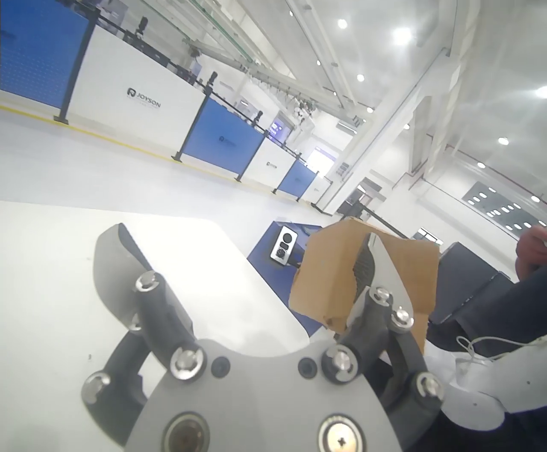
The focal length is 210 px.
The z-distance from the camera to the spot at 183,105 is 288 cm.
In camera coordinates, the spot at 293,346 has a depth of 56 cm.
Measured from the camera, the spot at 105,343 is 32 cm away.
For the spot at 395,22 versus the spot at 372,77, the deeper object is the spot at 372,77.
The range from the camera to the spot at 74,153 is 190 cm.
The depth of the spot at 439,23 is 411 cm.
